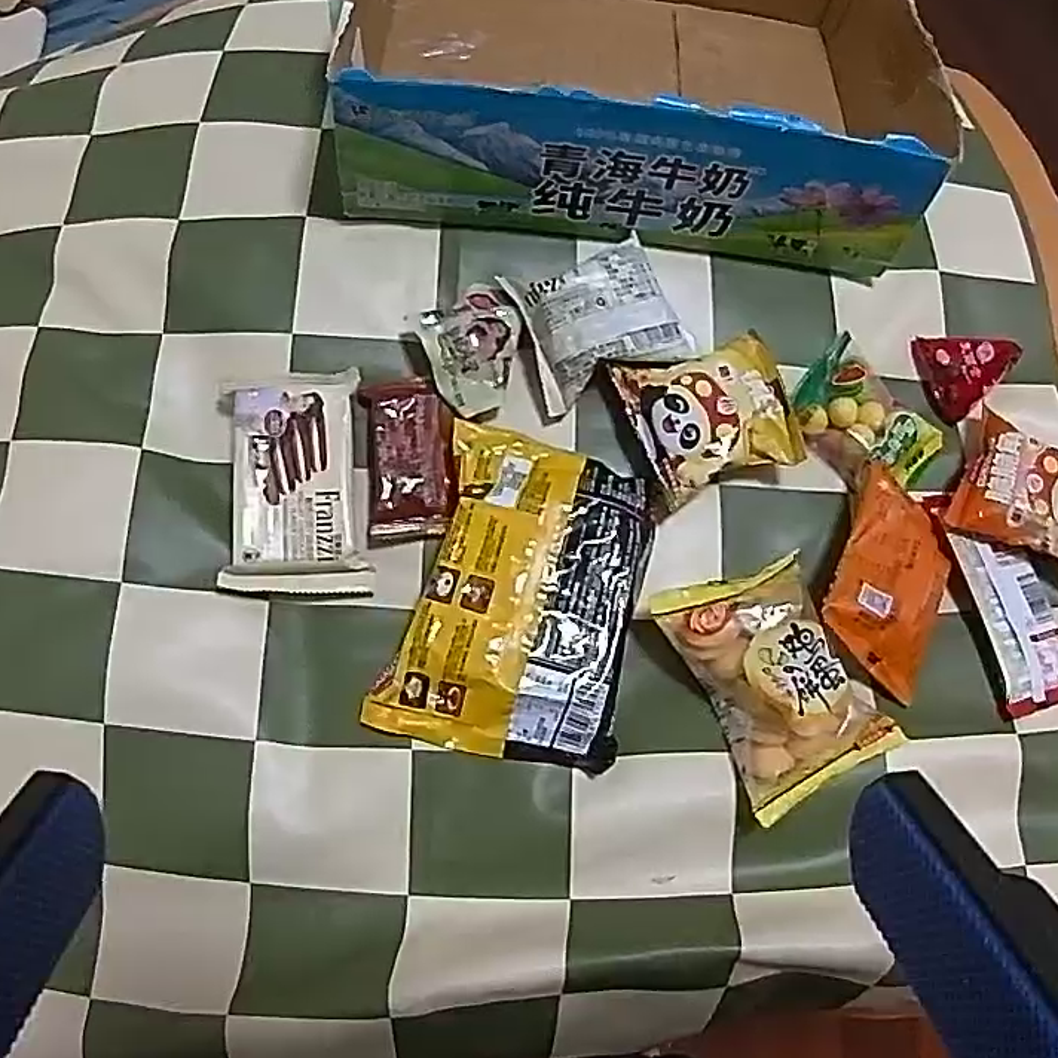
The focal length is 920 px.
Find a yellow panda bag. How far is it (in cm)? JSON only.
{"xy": [714, 409], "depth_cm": 46.7}
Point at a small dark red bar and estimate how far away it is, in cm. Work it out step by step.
Position in the image: (404, 461)
Edges: (401, 379), (414, 540)
Size in the image = √((414 − 401)² + (540 − 379)²) = 162 px
Physical size ≈ 8.5 cm
Distance from the camera = focal length × physical size ÷ size in the image = 920 × 8.5 ÷ 162 = 48.3 cm
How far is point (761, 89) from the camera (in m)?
0.54
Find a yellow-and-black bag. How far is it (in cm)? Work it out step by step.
Position in the image: (520, 595)
Edges: (480, 757), (559, 451)
Size in the image = √((559 − 480)² + (757 − 451)²) = 316 px
Physical size ≈ 15.7 cm
Distance from the camera = focal length × physical size ÷ size in the image = 920 × 15.7 ÷ 316 = 45.7 cm
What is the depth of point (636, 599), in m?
0.45
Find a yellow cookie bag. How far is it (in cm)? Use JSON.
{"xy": [773, 678], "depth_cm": 40.9}
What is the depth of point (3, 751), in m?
0.40
